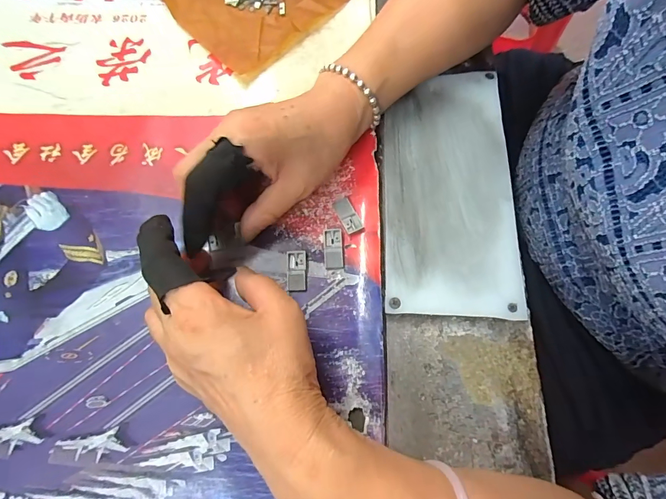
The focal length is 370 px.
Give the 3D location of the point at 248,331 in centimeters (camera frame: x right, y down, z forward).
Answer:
(-4.4, 4.2, 18.9)

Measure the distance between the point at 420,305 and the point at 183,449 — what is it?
177 millimetres

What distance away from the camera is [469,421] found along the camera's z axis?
233 millimetres

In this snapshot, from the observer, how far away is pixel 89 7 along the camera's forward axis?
345mm

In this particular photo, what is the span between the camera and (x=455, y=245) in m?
0.26

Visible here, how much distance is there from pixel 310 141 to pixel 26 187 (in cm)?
23.3

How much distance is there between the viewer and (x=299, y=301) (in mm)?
257

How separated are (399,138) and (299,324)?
16.9cm

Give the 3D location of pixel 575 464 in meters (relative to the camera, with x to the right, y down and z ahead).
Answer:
(0.229, 0.203, 0.345)

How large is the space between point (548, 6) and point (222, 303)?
33.0 cm

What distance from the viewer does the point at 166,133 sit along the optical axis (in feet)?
0.99

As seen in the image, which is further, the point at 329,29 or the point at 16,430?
the point at 329,29

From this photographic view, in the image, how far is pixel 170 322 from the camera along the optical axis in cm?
19.5

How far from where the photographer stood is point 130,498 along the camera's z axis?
8.77 inches

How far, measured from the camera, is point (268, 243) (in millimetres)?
270

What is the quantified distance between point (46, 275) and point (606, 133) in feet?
1.27

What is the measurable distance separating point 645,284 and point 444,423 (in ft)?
0.46

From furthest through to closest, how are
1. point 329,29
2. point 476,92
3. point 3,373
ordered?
point 329,29 > point 476,92 > point 3,373

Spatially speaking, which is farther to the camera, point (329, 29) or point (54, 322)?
point (329, 29)

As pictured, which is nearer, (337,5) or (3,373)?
(3,373)

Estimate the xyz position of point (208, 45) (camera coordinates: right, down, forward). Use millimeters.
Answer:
(-111, -182, 326)

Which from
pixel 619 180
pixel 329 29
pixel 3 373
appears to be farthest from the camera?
pixel 329 29

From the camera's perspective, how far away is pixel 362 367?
0.785ft
